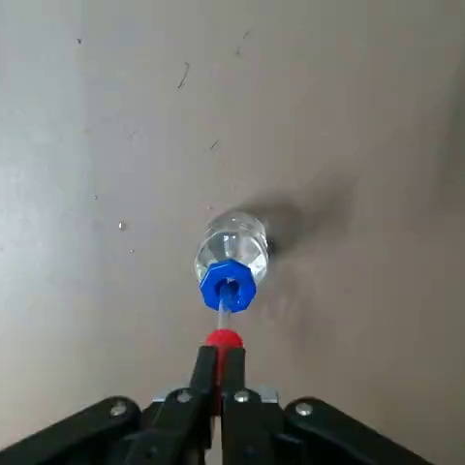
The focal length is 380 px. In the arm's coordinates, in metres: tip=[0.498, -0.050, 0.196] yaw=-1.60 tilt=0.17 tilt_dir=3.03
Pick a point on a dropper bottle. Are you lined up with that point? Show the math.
Dropper bottle: pixel (232, 260)
Where the gripper would land: (233, 279)
Gap right in the picture ~ -0.001 m
Gap up in the picture ~ 0.011 m
Picture right, in the arm's axes = (cos(yaw), sin(yaw)) = (cos(-1.60), sin(-1.60)) = (-0.029, -1.000)
Picture up, in the arm's axes = (-sin(yaw), cos(yaw)) = (1.000, -0.029)
Move = gap right * picture right + gap up * picture up = -0.001 * (-0.029, -1.000) + 0.011 * (1.000, -0.029) = (0.011, 0.001) m
New position = tip + move = (0.498, -0.050) + (0.011, 0.001) = (0.509, -0.049) m
Length of the move = sqrt(0.011**2 + 0.001**2) = 0.011 m
Lined up (within 0.02 m)? 0.011 < 0.02, so yes
